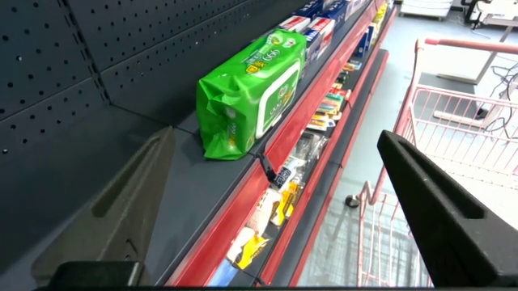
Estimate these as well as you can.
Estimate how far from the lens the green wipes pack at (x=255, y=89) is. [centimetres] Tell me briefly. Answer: Along the camera's viewing axis, the green wipes pack at (x=255, y=89) is 30 centimetres out.
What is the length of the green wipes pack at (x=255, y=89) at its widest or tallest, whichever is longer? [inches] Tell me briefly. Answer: At full length, the green wipes pack at (x=255, y=89) measures close to 8 inches.
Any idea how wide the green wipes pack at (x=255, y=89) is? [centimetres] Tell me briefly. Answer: The span of the green wipes pack at (x=255, y=89) from edge to edge is 11 centimetres.
